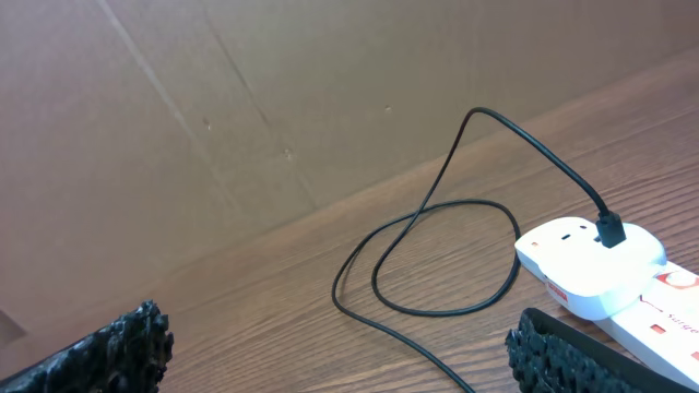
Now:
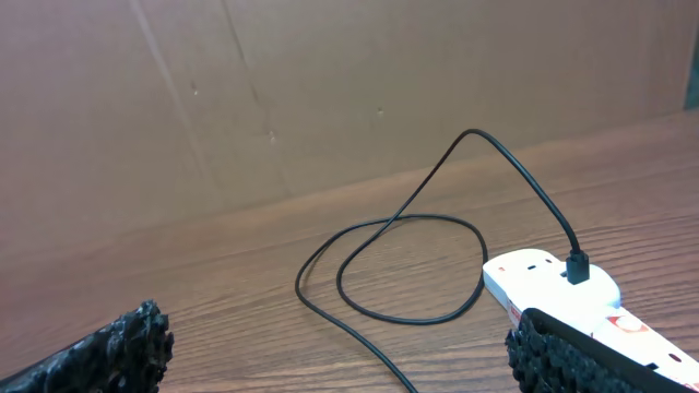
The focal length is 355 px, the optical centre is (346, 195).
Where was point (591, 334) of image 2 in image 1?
[640, 297]
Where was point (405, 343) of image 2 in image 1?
[448, 335]
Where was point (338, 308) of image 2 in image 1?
[376, 311]
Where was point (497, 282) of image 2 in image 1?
[531, 258]
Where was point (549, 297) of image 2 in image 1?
[586, 265]
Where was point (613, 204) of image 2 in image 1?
[647, 154]
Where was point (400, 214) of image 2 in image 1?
[425, 206]
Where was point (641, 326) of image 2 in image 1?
[696, 280]
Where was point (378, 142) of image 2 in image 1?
[391, 138]
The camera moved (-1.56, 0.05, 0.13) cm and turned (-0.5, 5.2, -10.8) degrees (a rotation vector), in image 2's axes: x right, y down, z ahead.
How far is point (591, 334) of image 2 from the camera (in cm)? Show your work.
In image 1: (640, 297)
Lens distortion: small
With the camera's turn undone = (640, 297) rotated by (0.5, -5.2, 10.8) degrees = (567, 334)
Disparity in x = 567 - 591 = -24 px
Pixels from centre = 567 - 346 = 221 px
Depth = (focal length * move right - pixels from centre * move ahead) / disparity = (355 * (-1.56) - 221 * 0.13) / (-24) = (-553.8 - 28.73) / (-24) = -582.53 / (-24) = 24.3 cm
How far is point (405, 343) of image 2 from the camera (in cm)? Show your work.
In image 1: (448, 335)
Lens distortion: small
With the camera's turn undone = (448, 335) rotated by (0.5, -5.2, 10.8) degrees = (387, 342)
Disparity in x = 387 - 405 = -18 px
Pixels from centre = 387 - 346 = 41 px
Depth = (focal length * move right - pixels from centre * move ahead) / disparity = (355 * (-1.56) - 41 * 0.13) / (-18) = (-553.8 - 5.33) / (-18) = -559.13 / (-18) = 31.1 cm
